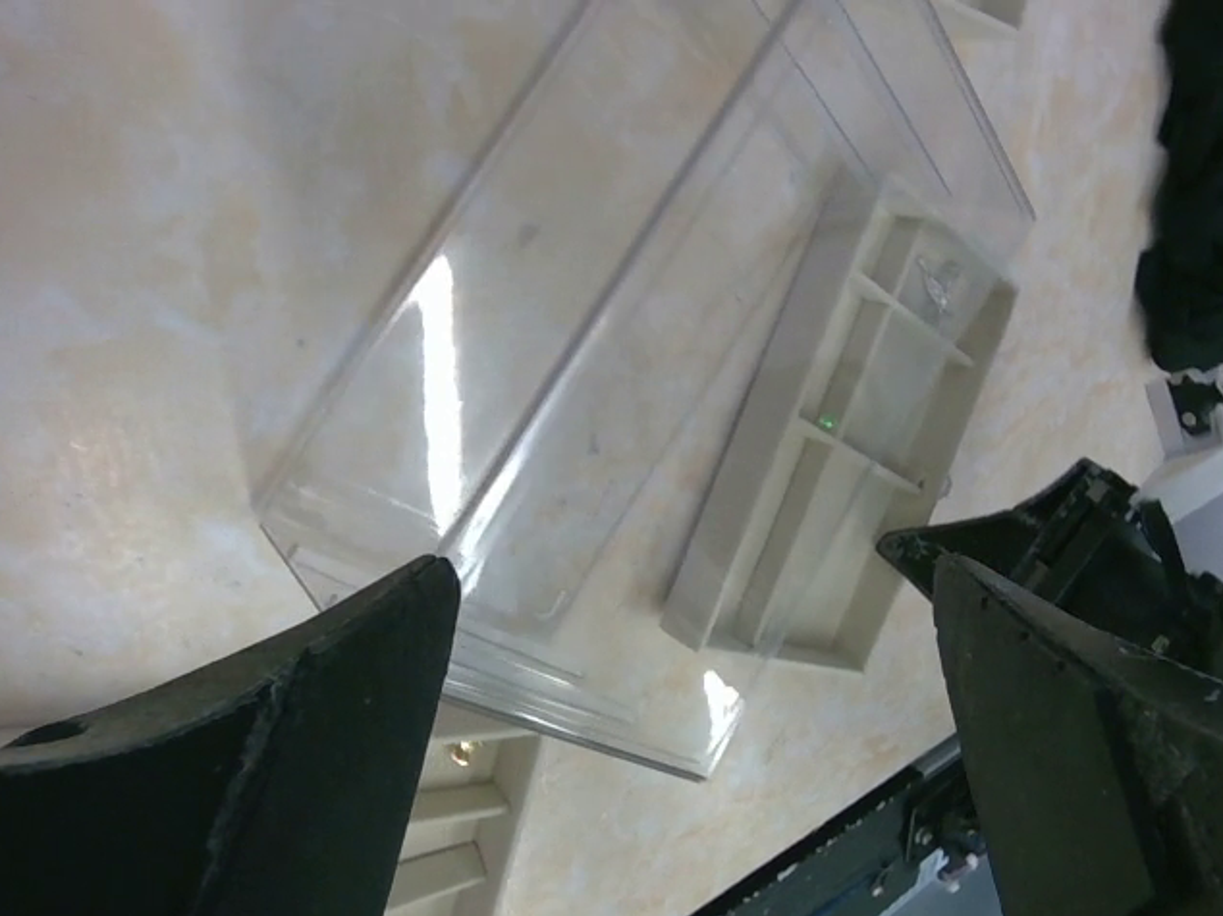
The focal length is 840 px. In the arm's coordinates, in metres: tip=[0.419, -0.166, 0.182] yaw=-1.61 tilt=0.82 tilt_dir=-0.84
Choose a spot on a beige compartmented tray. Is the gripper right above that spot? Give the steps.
Beige compartmented tray: at (832, 473)
Where the gripper would land: (380, 389)
Error right in the picture ~ 0.221 m
Error up in the picture ~ -0.076 m
Picture right, in the arm's axes = (cos(yaw), sin(yaw)) = (cos(-1.61), sin(-1.61)) = (-0.039, -0.999)
Picture up, in the arm's axes = (-sin(yaw), cos(yaw)) = (0.999, -0.039)
Move = error right * picture right + error up * picture up = 0.221 * (-0.039, -0.999) + (-0.076) * (0.999, -0.039) = (-0.085, -0.218) m
Target = tip + move = (0.419, -0.166) + (-0.085, -0.218) = (0.334, -0.384) m
Distance to move = sqrt((-0.085)**2 + (-0.218)**2) = 0.234 m
Lined up (within 0.02 m)? 0.234 >= 0.02, so no
